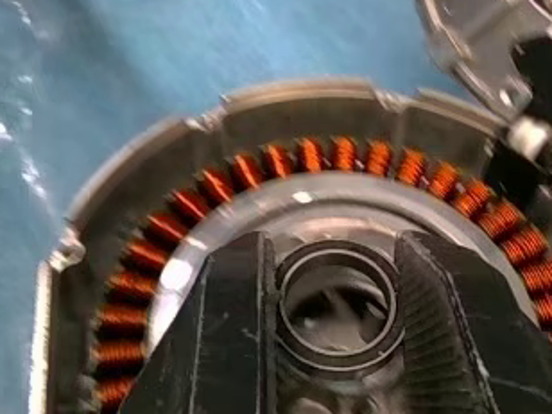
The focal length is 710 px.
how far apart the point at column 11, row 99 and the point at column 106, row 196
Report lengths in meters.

A straight line from the point at column 11, row 99 to the point at column 106, row 196 would be 0.069 m long.

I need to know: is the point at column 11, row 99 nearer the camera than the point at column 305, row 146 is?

No.

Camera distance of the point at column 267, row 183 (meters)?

The point at column 267, row 183 lies at roughly 0.115 m from the camera.

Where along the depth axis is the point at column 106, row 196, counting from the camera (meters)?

The photo places the point at column 106, row 196 at a depth of 0.110 m.

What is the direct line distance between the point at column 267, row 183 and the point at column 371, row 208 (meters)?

Going straight from the point at column 267, row 183 to the point at column 371, row 208 covers 0.017 m.

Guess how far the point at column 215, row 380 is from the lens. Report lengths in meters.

Looking through the camera, the point at column 215, row 380 is about 0.066 m away.

